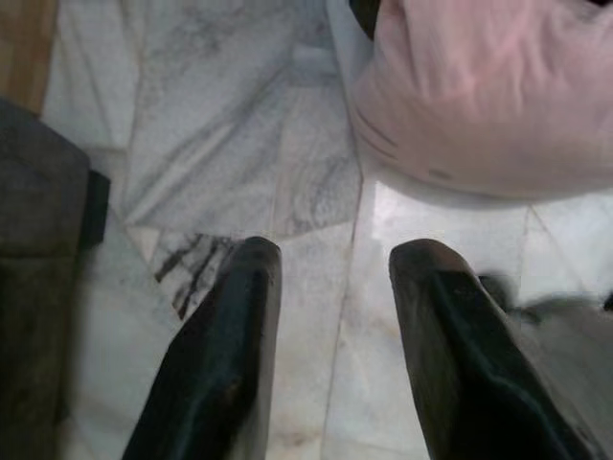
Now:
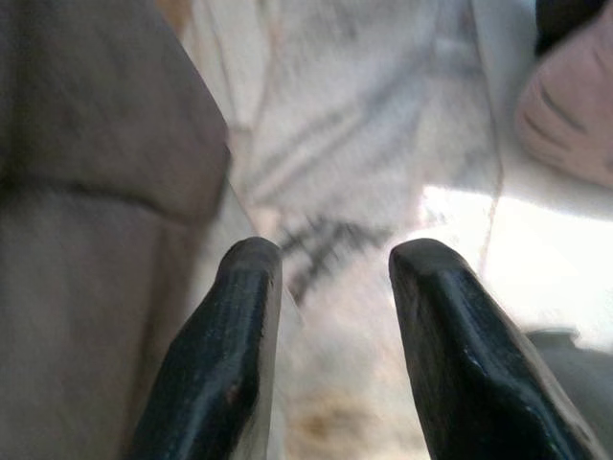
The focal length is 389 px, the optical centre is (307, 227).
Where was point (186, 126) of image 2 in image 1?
[14, 168]
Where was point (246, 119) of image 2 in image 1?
[120, 139]
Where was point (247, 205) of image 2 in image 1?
[127, 225]
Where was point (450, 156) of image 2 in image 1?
[313, 164]
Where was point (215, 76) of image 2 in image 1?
[88, 96]
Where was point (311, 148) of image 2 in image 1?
[183, 164]
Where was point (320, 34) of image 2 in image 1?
[184, 47]
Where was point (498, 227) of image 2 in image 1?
[360, 232]
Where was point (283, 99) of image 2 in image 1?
[154, 116]
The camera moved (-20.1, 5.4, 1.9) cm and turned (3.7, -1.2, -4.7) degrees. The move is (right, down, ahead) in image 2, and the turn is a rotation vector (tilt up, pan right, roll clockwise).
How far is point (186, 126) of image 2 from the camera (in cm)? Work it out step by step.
In image 1: (14, 168)
Lens distortion: small
Without the rotation = (14, 168) rotated by (-3.7, 1.2, 4.7) degrees = (34, 171)
Parallax in x = 34 − 186 = -152 px
Pixels from centre = 34 − 307 = -273 px
Depth = (focal length × move right − pixels from centre × move ahead) / parallax = (389 × (-20.1) − (-273) × 1.9) / (-152) = (-7818.9 − (-518.7)) / (-152) = -7300.2 / (-152) = 48.0 cm
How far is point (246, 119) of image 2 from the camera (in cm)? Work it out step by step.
In image 1: (120, 139)
Lens distortion: small
Without the rotation = (120, 139) rotated by (-3.7, 1.2, 4.7) degrees = (139, 151)
Parallax in x = 139 − 246 = -107 px
Pixels from centre = 139 − 307 = -168 px
Depth = (focal length × move right − pixels from centre × move ahead) / parallax = (389 × (-20.1) − (-168) × 1.9) / (-107) = (-7818.9 − (-319.2)) / (-107) = -7499.7 / (-107) = 70.1 cm
